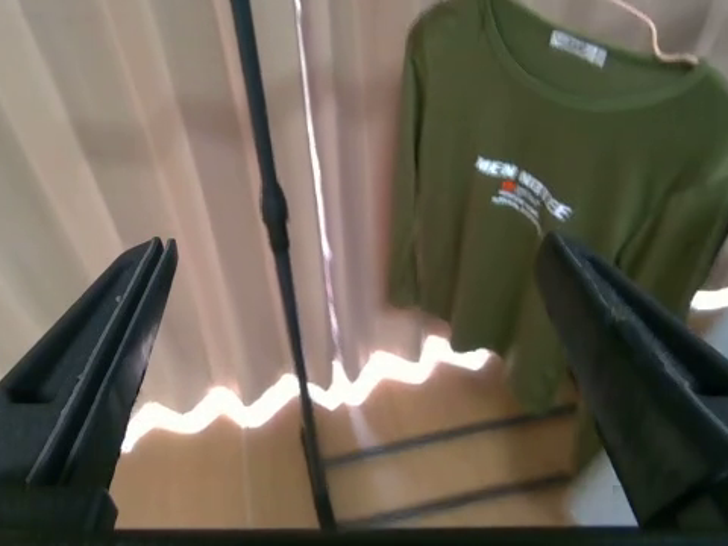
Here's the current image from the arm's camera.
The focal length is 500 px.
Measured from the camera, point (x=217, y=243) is eighty-eight centimetres away.
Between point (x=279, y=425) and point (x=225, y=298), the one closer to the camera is point (x=225, y=298).
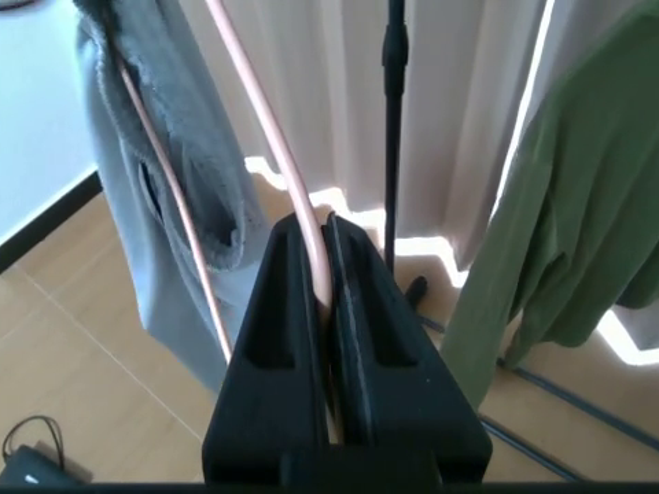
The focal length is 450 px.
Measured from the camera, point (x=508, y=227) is fifty-five centimetres away.
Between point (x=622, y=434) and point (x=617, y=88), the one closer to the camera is point (x=617, y=88).
